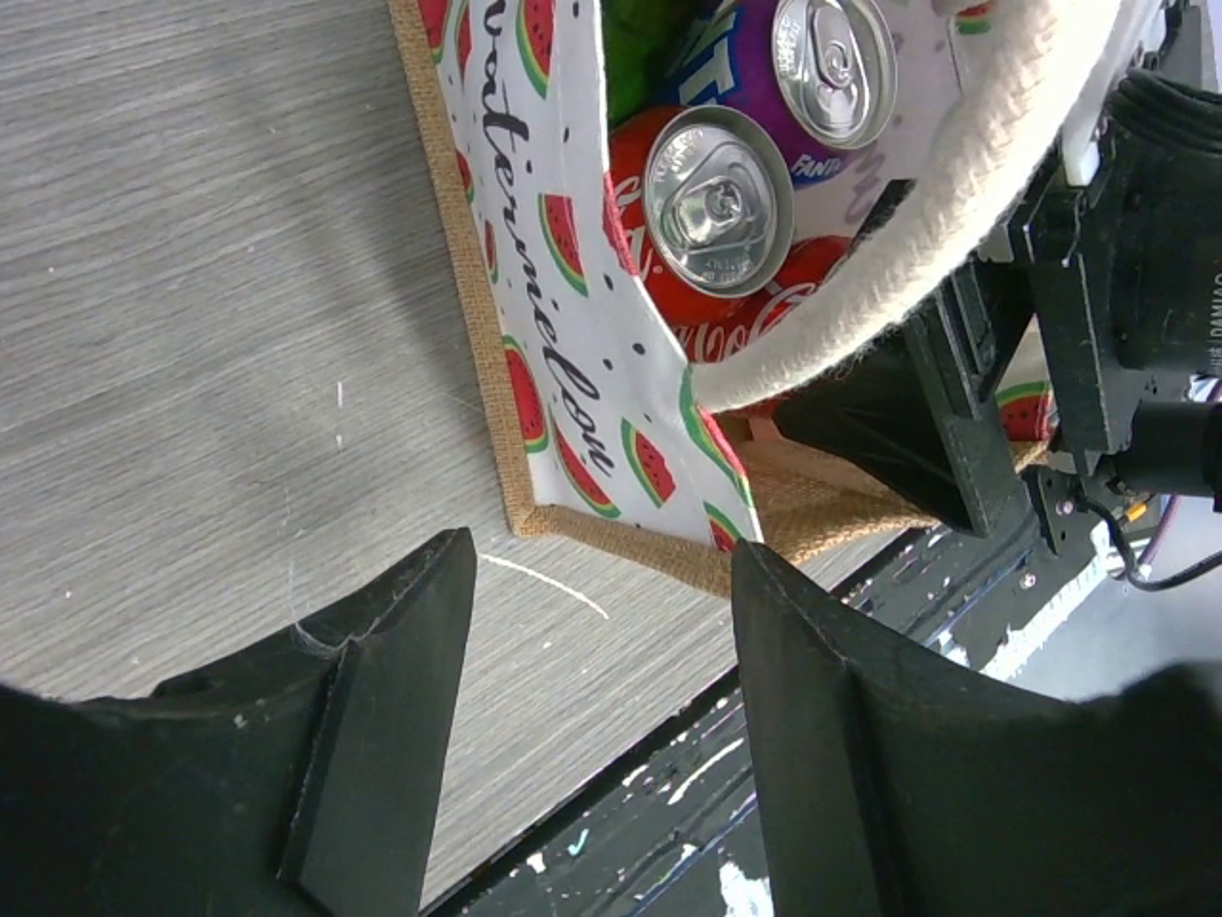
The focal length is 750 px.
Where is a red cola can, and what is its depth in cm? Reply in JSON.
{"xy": [701, 186], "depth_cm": 20.9}
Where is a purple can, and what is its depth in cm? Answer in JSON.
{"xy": [799, 65], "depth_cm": 22.3}
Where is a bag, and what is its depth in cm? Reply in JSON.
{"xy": [613, 459], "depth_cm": 22.2}
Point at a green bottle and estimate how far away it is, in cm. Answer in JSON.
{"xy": [659, 29], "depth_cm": 23.7}
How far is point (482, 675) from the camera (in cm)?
31.1
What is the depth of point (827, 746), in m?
0.084
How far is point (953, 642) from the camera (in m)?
0.451
